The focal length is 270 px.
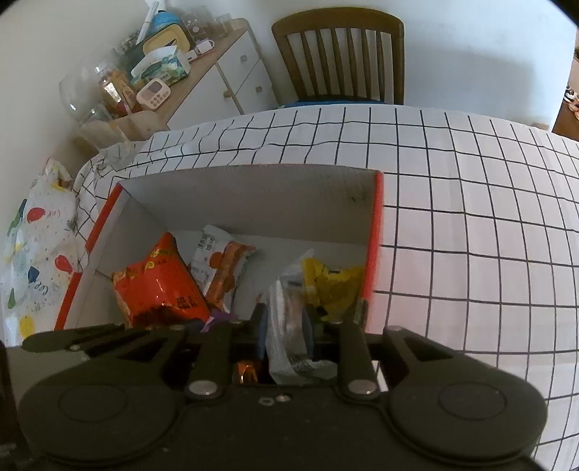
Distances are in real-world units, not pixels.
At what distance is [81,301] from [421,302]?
326 millimetres

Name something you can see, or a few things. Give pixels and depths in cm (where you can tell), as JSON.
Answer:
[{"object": "checked table", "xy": [470, 217], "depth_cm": 22.6}, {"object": "sideboard", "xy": [217, 65], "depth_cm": 59.4}, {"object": "balloon-print bag", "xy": [33, 261]}]

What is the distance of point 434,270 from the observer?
0.22m

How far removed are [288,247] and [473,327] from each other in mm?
192

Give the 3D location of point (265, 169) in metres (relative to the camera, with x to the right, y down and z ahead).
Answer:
(-0.013, -0.056, 0.193)

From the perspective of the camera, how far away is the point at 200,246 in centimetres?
26.7

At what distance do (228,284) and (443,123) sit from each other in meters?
0.34

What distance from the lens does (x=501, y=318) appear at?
6.92 inches

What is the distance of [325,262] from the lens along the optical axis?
25.0 centimetres

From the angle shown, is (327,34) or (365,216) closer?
(365,216)

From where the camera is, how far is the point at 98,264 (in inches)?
9.30

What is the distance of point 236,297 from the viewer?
0.853 ft

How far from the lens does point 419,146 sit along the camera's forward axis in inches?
11.13

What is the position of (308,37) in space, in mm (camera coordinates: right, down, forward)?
(84, -701, 705)

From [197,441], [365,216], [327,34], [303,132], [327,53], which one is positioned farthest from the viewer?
[327,53]

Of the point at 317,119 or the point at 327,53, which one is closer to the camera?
the point at 317,119

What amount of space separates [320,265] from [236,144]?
0.25m

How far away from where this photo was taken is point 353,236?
0.23 metres
